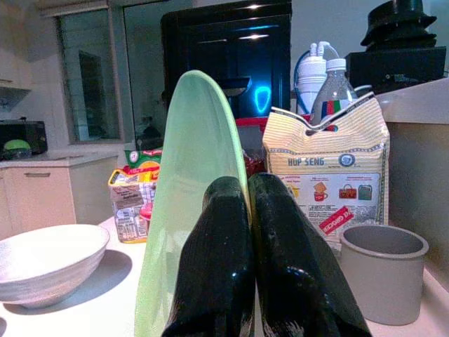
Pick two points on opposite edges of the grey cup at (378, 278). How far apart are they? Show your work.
Actual size: about 10.7 cm
Endpoints: (373, 321), (386, 225)
Size in the image = sqrt((386 - 373)^2 + (321 - 225)^2) = 97 px
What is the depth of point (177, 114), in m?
0.204
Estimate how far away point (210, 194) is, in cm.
8.1
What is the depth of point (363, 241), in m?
0.343
